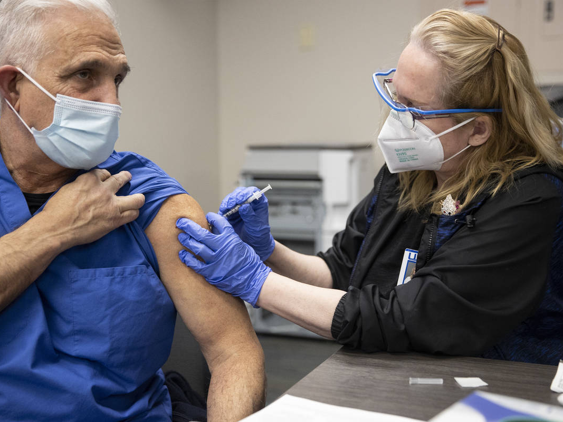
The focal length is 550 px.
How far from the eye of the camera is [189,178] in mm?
4127

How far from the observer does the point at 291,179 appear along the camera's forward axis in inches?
137

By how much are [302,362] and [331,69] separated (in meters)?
2.21

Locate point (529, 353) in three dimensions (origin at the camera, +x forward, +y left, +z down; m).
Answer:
(1.28, -0.58, 0.33)

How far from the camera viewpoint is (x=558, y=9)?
358 centimetres

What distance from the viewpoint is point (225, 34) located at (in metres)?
4.45

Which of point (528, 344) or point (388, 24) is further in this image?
point (388, 24)

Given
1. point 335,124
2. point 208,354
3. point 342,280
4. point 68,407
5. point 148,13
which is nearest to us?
point 68,407

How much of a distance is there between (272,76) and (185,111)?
31.2 inches

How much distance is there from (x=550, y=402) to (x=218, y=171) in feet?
12.8

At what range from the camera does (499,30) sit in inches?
52.2

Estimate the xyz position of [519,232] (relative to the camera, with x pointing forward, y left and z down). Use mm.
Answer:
(1164, -504, 45)

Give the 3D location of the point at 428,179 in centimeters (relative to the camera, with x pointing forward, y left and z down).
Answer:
(151, -40, -9)

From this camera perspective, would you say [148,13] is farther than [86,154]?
Yes

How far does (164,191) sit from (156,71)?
2.61 meters

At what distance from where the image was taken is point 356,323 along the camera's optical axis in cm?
111

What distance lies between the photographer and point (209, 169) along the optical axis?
4429 millimetres

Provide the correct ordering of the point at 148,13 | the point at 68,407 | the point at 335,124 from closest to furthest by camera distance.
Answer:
the point at 68,407 < the point at 148,13 < the point at 335,124

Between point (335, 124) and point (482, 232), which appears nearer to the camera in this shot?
point (482, 232)

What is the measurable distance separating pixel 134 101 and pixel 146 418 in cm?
262

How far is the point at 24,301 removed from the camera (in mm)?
1031

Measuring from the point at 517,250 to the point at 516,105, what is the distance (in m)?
0.38

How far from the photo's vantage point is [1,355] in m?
1.00
